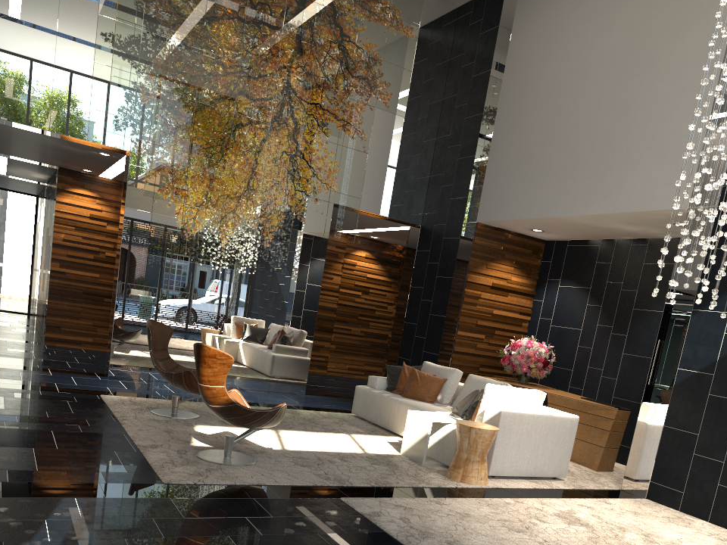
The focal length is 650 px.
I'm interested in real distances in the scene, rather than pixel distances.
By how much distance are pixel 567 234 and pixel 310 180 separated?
349cm

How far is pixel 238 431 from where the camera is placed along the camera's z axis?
20.4 feet

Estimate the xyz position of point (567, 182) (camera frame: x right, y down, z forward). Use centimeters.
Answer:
(236, -99, 802)

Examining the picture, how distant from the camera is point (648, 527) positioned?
5.00 meters

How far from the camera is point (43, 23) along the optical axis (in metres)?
8.07

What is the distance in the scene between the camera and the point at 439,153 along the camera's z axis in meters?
10.5

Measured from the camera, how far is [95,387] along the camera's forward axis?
7.47 metres

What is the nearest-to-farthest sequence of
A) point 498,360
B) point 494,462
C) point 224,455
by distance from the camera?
point 224,455, point 494,462, point 498,360

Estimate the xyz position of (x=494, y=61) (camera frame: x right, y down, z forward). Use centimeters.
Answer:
(176, -275, 972)

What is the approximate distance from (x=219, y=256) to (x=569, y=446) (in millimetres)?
4591

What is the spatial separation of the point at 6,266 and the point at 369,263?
351 inches

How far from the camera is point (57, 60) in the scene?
8125 millimetres

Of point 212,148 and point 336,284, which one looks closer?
point 212,148

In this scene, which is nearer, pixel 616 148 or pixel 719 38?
pixel 719 38

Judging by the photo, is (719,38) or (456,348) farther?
(456,348)

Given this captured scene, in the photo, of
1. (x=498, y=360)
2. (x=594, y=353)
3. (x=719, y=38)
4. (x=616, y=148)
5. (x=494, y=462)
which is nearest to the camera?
(x=494, y=462)

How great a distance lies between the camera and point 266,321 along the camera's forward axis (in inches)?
368

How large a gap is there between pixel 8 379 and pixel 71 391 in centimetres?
76

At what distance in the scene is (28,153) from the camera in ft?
32.6

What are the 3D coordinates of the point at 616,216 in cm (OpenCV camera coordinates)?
(275, -58, 749)

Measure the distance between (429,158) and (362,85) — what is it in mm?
2002

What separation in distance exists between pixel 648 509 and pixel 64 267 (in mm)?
9293

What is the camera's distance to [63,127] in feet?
26.7
